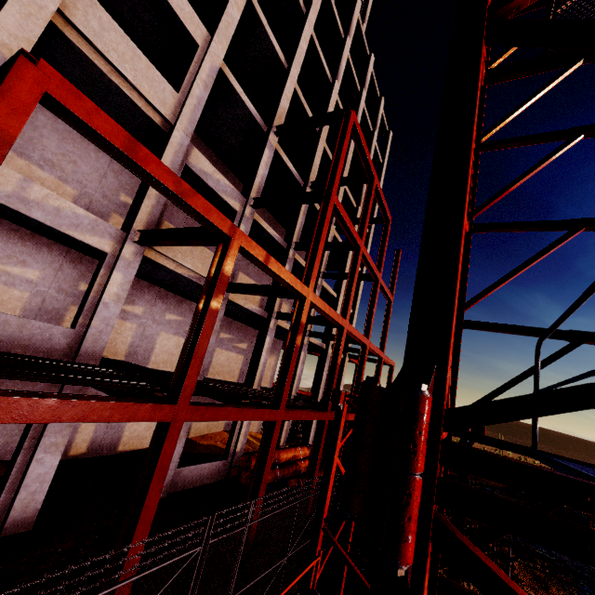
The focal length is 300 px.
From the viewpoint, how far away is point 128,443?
1350 cm

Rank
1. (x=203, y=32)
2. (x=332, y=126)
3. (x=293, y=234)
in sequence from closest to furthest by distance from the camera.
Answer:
(x=203, y=32)
(x=293, y=234)
(x=332, y=126)

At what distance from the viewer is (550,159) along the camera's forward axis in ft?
11.7

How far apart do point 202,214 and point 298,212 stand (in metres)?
11.4

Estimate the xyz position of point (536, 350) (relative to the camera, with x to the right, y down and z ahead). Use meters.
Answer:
(2.36, 0.52, 2.94)

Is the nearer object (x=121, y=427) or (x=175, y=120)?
(x=175, y=120)

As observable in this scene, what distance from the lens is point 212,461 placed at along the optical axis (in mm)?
12648

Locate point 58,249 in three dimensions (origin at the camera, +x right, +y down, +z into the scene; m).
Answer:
(-8.55, -1.71, 10.62)

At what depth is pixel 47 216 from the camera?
7.09 metres

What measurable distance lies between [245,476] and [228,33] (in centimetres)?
1785

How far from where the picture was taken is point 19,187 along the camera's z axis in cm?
662

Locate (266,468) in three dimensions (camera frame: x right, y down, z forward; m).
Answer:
(-0.92, 5.03, 8.77)

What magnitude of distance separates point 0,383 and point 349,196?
22.5 metres

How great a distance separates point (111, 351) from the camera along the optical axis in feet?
41.0

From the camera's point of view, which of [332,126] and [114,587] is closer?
[114,587]

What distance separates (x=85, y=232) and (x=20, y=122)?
4.82m

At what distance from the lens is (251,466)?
12773 mm

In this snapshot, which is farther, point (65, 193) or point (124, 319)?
point (124, 319)

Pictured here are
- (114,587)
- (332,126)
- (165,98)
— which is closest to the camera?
(114,587)

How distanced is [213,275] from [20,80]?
4.13m

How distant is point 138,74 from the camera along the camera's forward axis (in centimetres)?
862

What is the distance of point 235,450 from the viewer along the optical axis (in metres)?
13.6

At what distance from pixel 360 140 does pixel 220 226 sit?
10.1 metres
